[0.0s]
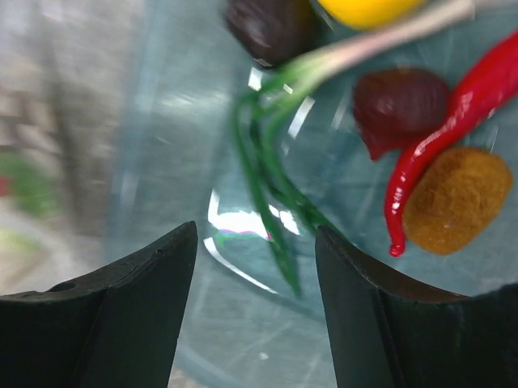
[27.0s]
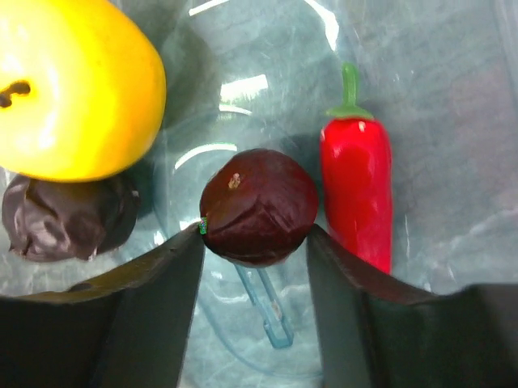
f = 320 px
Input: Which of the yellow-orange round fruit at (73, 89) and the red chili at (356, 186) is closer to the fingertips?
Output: red chili
